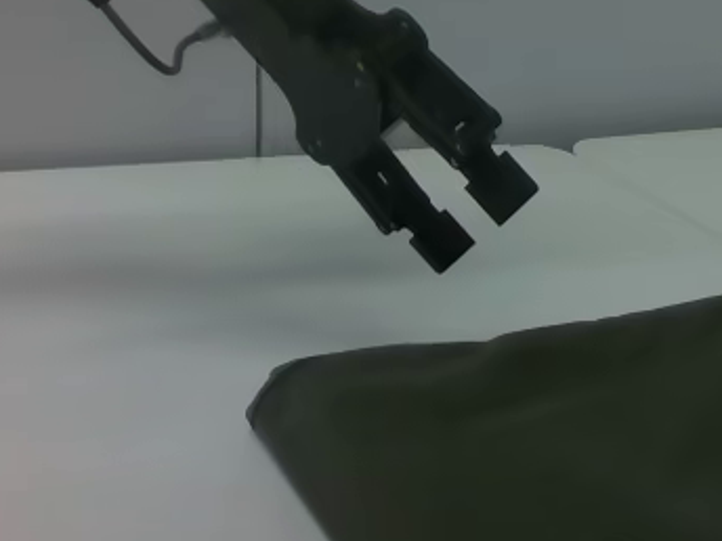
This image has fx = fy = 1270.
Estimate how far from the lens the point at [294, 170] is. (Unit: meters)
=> 0.791 m
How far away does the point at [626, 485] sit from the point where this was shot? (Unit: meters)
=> 0.424 m
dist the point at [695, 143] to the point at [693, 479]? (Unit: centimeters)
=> 50.1 cm
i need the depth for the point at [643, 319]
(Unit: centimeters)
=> 55.7 cm
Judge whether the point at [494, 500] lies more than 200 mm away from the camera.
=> yes
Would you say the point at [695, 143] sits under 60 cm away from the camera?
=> no
